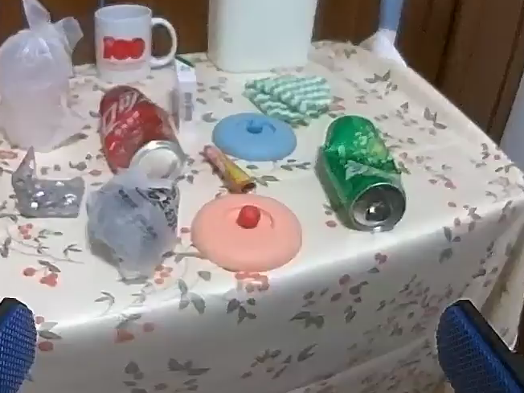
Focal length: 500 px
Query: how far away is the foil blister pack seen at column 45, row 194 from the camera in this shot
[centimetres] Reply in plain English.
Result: From where the picture was taken, the foil blister pack seen at column 45, row 194 is about 44.1 centimetres away.
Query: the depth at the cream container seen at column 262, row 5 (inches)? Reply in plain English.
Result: The depth of the cream container seen at column 262, row 5 is 26.2 inches.
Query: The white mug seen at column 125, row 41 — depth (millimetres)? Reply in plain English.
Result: The camera sees the white mug seen at column 125, row 41 at a depth of 641 millimetres.
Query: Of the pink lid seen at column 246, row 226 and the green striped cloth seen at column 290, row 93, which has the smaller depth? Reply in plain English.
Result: Of the pink lid seen at column 246, row 226 and the green striped cloth seen at column 290, row 93, the lower depth value goes to the pink lid.
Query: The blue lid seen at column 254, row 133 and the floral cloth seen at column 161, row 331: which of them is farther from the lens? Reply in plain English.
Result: Of the blue lid seen at column 254, row 133 and the floral cloth seen at column 161, row 331, the camera is farther from the blue lid.
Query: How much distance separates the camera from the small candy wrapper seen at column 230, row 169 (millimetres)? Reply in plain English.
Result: The estimated depth of the small candy wrapper seen at column 230, row 169 from the camera is 476 millimetres.
